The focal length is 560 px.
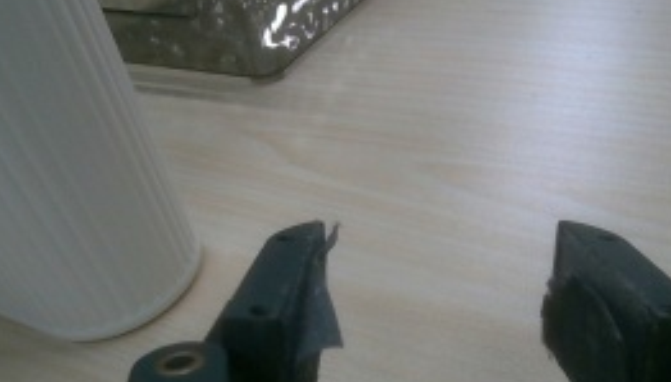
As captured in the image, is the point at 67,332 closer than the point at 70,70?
No

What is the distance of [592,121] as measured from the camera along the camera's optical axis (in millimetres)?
254

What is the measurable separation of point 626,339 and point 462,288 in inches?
4.51

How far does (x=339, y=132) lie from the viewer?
0.910ft

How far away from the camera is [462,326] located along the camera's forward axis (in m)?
0.172

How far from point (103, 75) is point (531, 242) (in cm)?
14.9

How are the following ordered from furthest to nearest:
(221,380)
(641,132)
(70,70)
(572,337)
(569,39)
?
(569,39) > (641,132) > (70,70) > (572,337) > (221,380)

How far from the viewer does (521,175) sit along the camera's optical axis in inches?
9.03

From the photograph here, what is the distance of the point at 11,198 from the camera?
15.9cm

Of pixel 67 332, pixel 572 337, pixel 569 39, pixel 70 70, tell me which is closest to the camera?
pixel 572 337

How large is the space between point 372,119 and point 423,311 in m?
0.129

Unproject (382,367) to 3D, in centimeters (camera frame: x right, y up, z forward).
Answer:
(1.4, -5.3, 16.4)

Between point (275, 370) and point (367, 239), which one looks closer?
point (275, 370)

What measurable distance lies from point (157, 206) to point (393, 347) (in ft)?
0.291

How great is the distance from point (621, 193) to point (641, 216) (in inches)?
0.59

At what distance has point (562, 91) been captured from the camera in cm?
27.9

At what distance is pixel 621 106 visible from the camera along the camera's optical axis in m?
0.262

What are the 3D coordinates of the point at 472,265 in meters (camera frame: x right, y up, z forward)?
(0.049, -0.026, 0.193)

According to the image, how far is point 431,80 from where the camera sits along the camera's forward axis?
30.7 cm

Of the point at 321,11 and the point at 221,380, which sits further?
the point at 321,11

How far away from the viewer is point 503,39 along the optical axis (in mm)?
338

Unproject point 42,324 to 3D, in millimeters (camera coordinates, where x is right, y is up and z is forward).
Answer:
(-96, -44, 189)

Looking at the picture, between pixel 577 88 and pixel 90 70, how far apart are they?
22.7 centimetres
